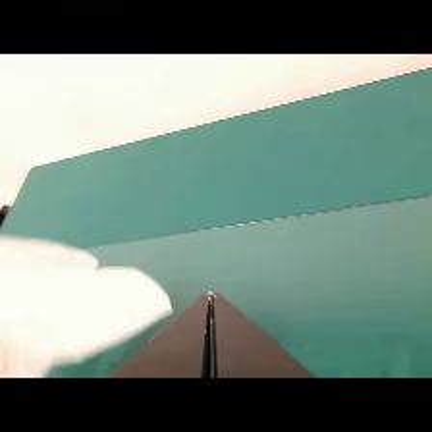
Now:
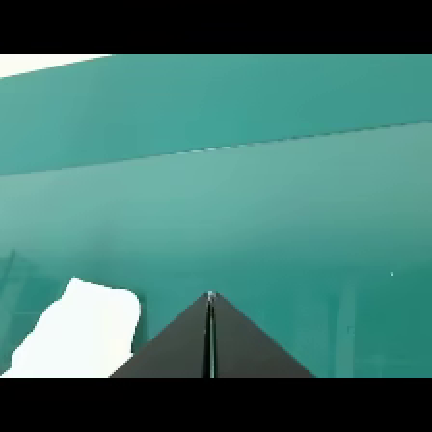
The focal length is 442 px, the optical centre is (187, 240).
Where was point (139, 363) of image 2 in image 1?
on the gripper
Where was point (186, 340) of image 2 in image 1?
on the gripper
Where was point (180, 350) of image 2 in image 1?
on the gripper
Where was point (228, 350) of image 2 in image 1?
on the gripper
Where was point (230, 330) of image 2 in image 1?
on the gripper
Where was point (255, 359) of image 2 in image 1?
on the gripper
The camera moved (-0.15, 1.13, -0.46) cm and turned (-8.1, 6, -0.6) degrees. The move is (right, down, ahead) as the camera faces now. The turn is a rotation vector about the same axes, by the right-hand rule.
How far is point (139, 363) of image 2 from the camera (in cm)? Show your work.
Match in image 1: it moves with the camera, so can't triangulate
Estimated depth: about 10.9 cm
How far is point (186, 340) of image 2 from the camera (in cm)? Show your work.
Match in image 1: it moves with the camera, so can't triangulate
Estimated depth: about 12.3 cm
